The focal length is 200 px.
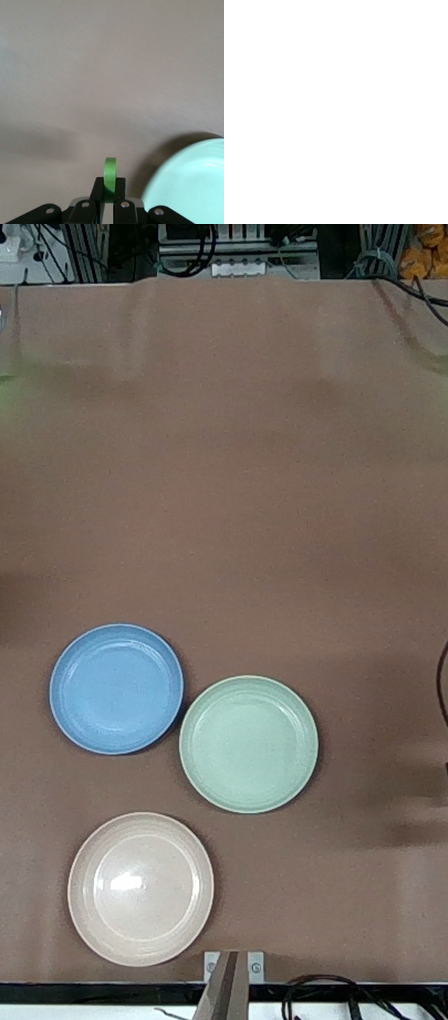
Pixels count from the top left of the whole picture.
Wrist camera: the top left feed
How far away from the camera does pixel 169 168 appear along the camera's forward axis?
0.238 meters

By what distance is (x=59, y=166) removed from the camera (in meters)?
0.231

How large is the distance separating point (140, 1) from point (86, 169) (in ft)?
0.660

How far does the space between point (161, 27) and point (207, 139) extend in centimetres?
14.8

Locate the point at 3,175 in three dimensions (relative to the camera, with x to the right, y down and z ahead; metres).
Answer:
(-0.119, 0.069, 0.225)

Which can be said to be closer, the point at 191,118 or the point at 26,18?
the point at 26,18

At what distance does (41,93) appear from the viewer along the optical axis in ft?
0.733

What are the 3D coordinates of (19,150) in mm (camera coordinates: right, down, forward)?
(-101, 42, 225)

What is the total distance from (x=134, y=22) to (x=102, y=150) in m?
0.150

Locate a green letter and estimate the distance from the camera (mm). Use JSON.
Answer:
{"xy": [110, 178], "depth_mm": 139}

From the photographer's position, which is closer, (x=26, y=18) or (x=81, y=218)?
(x=81, y=218)

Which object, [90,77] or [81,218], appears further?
[90,77]

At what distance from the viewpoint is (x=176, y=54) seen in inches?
9.37

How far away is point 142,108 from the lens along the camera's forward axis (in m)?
0.238

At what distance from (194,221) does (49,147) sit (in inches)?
8.01

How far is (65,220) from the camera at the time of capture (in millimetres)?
108

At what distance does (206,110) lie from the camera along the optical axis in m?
0.248

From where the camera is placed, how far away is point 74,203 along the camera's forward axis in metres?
0.124
